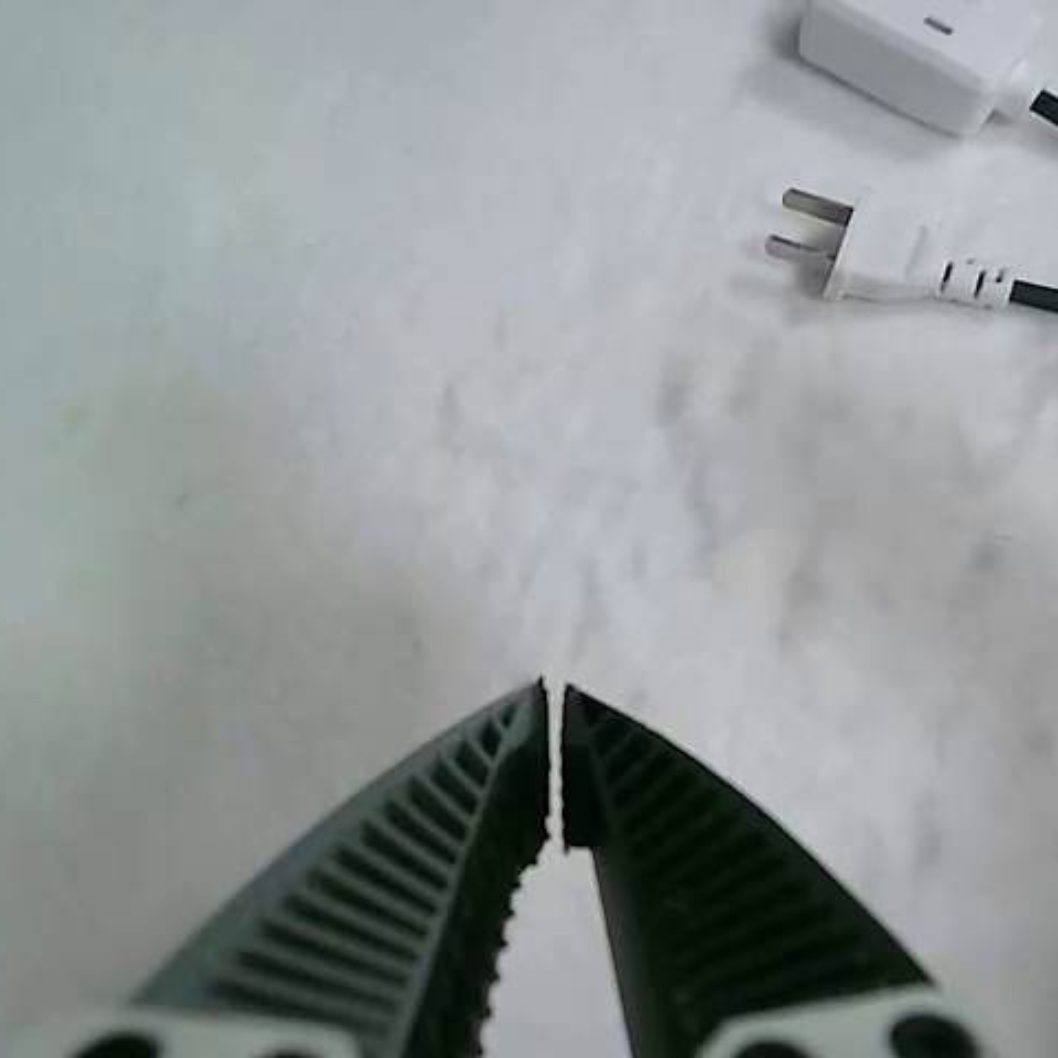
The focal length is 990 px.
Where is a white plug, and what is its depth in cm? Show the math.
Location: (942, 60)
Edge pixels: (821, 67), (1030, 67)
Size in the image = 1030 − 821 = 209 px
Actual size ≈ 4.6 cm
Distance = focal length × actual size / size in the image = 990 × 4.6 / 209 = 21.8 cm
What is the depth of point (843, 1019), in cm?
7.6
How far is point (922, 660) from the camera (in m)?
0.191
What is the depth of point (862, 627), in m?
0.195
